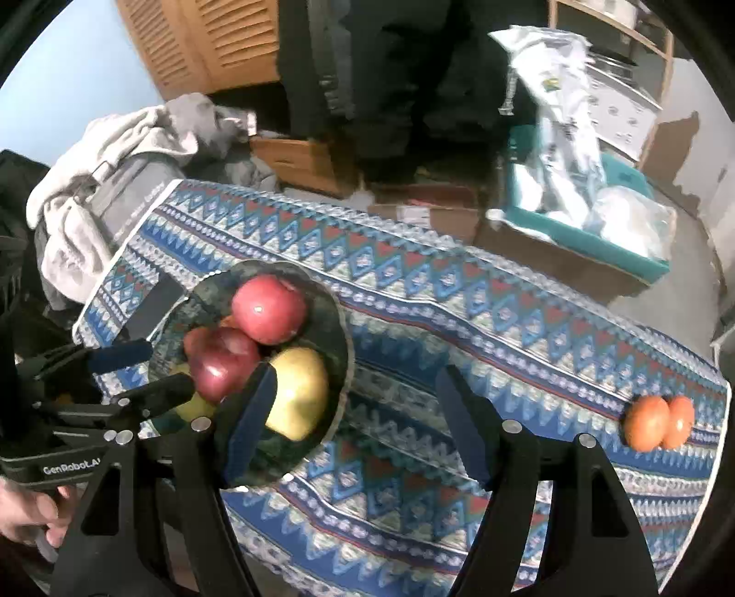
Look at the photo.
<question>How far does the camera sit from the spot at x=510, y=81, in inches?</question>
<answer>roughly 10.8 inches</answer>
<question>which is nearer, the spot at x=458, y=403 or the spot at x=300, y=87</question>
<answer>the spot at x=458, y=403</answer>
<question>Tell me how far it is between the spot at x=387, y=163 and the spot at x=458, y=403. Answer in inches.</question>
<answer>roughly 29.7 inches</answer>
